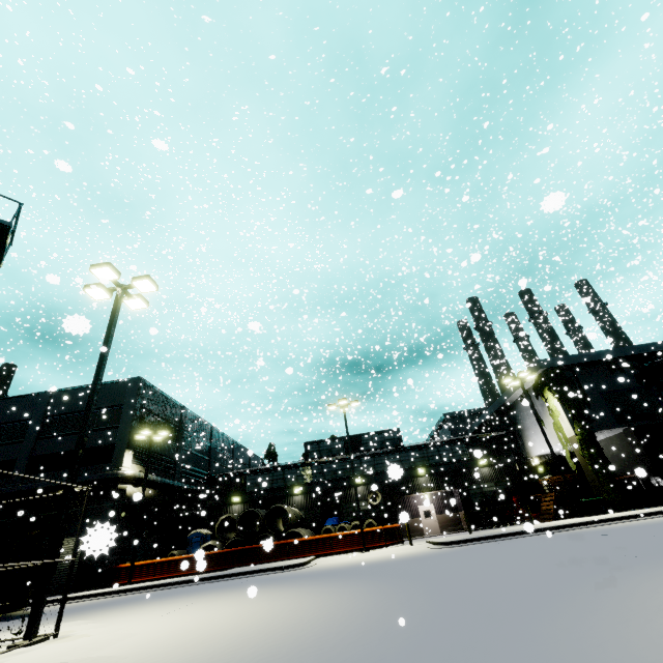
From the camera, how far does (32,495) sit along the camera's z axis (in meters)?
23.9

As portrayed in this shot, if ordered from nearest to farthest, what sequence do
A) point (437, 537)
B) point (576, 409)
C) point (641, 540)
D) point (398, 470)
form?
point (398, 470) < point (641, 540) < point (576, 409) < point (437, 537)

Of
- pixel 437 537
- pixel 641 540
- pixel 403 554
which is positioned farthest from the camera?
pixel 437 537

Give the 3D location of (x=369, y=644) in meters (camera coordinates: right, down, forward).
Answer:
(0.50, 4.17, 4.41)

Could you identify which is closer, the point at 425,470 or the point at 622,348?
the point at 622,348

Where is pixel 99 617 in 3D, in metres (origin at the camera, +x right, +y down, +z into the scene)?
(-7.37, 9.12, 10.55)

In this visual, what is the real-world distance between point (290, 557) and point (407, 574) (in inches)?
584

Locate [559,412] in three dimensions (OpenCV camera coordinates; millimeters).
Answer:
(17097, 6087, 24812)

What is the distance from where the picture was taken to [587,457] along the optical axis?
2269 centimetres

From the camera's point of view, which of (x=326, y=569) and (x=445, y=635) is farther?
(x=326, y=569)

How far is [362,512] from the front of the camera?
30.8 metres

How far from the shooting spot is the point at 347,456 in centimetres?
3319

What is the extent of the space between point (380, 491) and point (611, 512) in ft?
66.4

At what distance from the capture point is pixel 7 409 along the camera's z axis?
29.0 m

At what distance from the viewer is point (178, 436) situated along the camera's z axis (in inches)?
1351

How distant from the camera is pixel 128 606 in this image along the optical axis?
40.6ft

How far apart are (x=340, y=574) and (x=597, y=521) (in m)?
14.3

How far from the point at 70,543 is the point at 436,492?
30.1 meters

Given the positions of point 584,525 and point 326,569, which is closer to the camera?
point 326,569

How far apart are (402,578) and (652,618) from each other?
6.96m

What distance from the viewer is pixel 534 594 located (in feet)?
18.8

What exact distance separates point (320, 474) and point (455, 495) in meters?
13.2

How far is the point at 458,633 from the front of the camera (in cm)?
429
